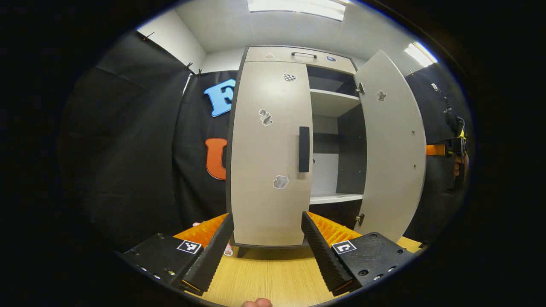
1. From where the camera stands, is the spot at pixel column 196, row 212 or the spot at pixel column 160, row 169 closer?
A) the spot at pixel column 196, row 212 B) the spot at pixel column 160, row 169
B
2. What's the as-the-crow-flies distance from the spot at pixel column 183, row 129 to the spot at pixel column 196, row 212?
A) 40.5 cm B) 66.2 cm
B
3. Say the depth of the spot at pixel column 338, row 110.
A) 56.5 cm B) 111.9 cm C) 79.5 cm D) 40.1 cm
A
4. Find the distance between the spot at pixel column 253, row 245 and the spot at pixel column 160, row 169.
A) 67.3 cm B) 32.7 cm
A
5. Give me the range from the camera to the spot at pixel column 276, row 160.
A) 6.1 cm B) 21.4 cm C) 11.4 cm D) 40.1 cm
D
6. Is the spot at pixel column 183, row 129 in excess of 110 cm from the lens?
A) Yes B) No
B
